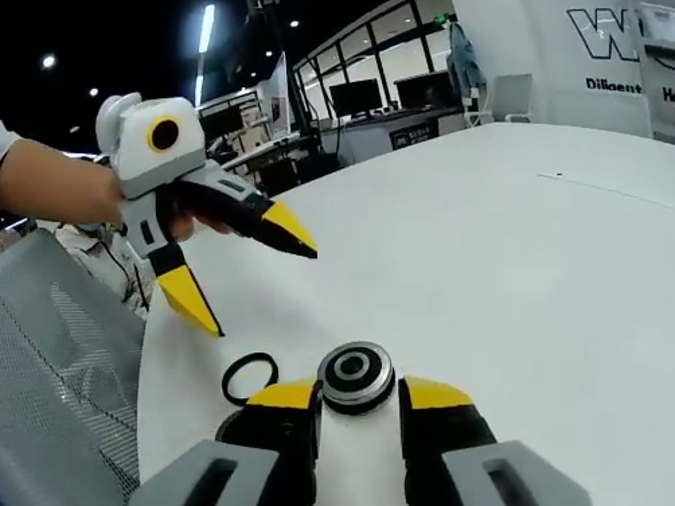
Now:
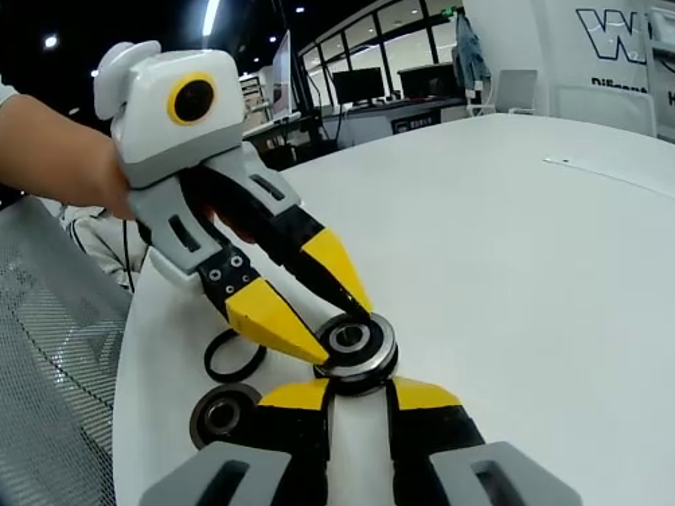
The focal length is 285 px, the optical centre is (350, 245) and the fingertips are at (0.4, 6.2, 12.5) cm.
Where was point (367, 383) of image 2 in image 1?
[369, 404]
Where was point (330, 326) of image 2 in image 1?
[334, 355]
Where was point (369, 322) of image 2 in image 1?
[369, 352]
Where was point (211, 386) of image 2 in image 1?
[231, 410]
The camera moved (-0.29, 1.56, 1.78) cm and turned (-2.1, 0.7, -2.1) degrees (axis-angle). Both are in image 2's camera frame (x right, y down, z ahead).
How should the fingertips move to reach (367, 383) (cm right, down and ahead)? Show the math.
In image 1: (369, 404)
Lens distortion: too large to triangulate
Depth by eye ≈ 11.6 cm
Right of the camera ≈ 0.7 cm
Down from the camera ≈ 6.1 cm
From the fingertips = (right, down, depth) − fingertips = (0.7, 6.1, 11.6) − (0.4, 6.2, 12.5) = (0.3, -0.1, -0.9) cm
Between the fingers? yes
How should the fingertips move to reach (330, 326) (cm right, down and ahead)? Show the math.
In image 1: (334, 355)
Lens distortion: too large to triangulate
Depth by eye ≈ 13.8 cm
Right of the camera = (x − centre x) × depth / focal length = (330 − 350) × 13.8 / 285 = -1.0 cm
Down from the camera = (y − centre y) × depth / focal length = (326 − 245) × 13.8 / 285 = 3.9 cm
From the fingertips = (right, down, depth) − fingertips = (-1.0, 3.9, 13.8) − (0.4, 6.2, 12.5) = (-1.4, -2.3, 1.3) cm
Between the fingers? no
